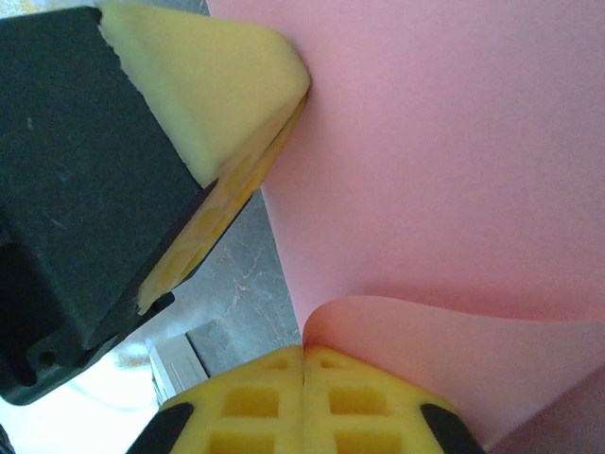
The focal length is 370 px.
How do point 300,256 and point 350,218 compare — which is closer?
point 350,218

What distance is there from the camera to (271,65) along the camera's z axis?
7.6cm

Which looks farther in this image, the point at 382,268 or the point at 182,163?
the point at 382,268

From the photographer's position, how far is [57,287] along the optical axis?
0.06 m

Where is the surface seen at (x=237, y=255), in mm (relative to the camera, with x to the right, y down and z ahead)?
(-28, 13, 150)

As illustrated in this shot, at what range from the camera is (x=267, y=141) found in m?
0.08

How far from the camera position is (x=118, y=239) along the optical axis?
6.1cm

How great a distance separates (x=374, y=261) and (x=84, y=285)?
0.184 ft

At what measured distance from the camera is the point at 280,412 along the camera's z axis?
6.1cm

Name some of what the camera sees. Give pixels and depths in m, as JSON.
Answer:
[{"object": "sheet", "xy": [454, 142], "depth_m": 0.058}]

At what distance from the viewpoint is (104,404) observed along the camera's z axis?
607mm

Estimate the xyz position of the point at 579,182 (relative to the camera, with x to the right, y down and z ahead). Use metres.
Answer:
(0.034, -0.005, 0.046)

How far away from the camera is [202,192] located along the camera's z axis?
0.06 m

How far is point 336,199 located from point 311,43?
0.04m

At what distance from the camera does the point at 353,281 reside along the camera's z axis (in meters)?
0.09

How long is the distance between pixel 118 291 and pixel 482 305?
0.201 ft
